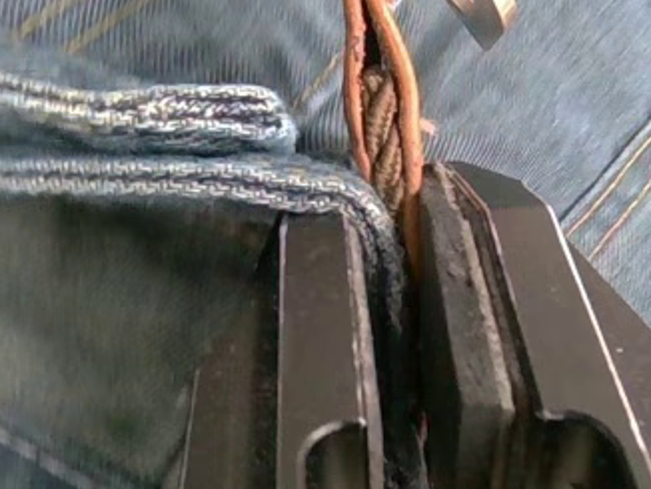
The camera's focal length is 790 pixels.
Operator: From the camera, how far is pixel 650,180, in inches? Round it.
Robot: 7 inches
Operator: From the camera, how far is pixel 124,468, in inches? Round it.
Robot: 4 inches
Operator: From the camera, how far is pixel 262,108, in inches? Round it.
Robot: 4 inches
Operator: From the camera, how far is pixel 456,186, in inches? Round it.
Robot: 3 inches
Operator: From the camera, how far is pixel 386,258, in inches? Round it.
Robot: 3 inches
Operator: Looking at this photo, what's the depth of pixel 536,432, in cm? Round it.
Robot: 6 centimeters
